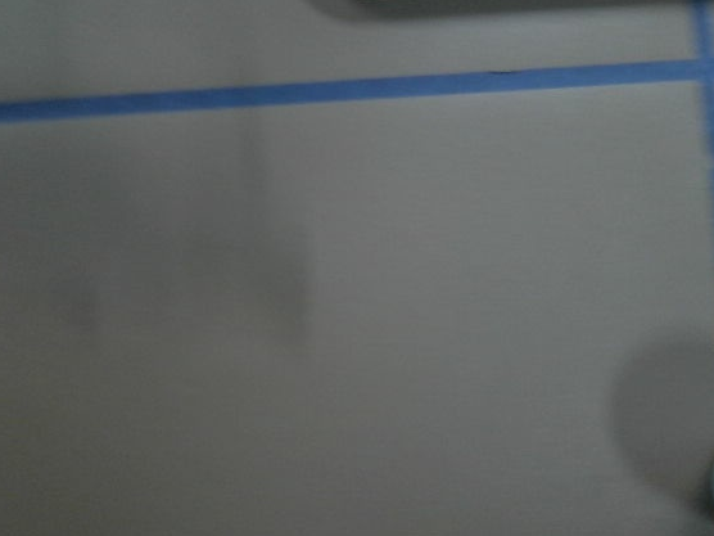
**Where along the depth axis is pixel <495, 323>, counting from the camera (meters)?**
Looks like 0.294 m.

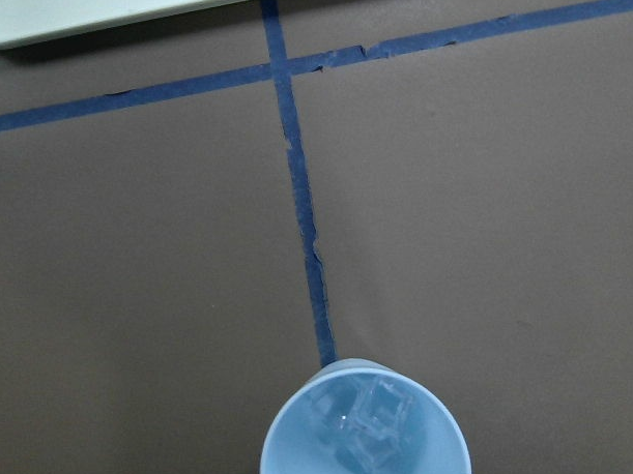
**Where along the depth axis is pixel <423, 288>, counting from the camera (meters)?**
Looks like 0.261 m.

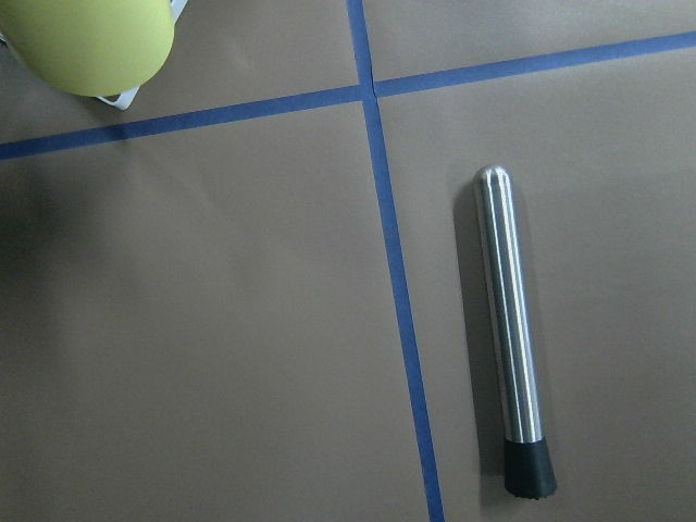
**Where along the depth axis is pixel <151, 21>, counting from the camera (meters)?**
Looks like 0.214 m.

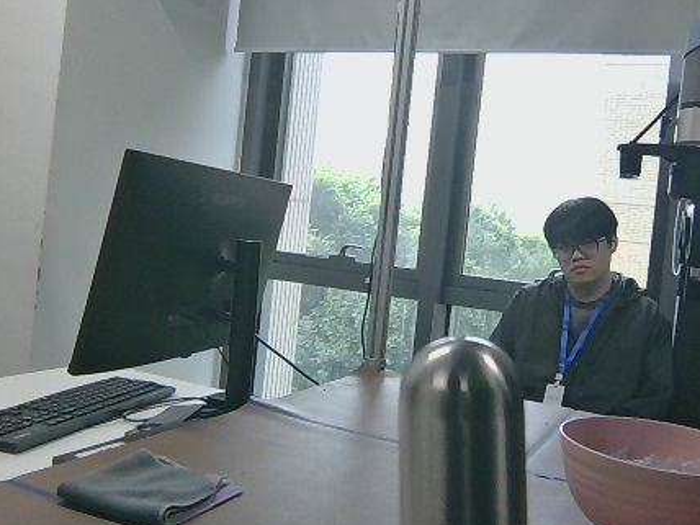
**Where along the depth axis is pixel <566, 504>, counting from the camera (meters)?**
Looks like 0.829 m.

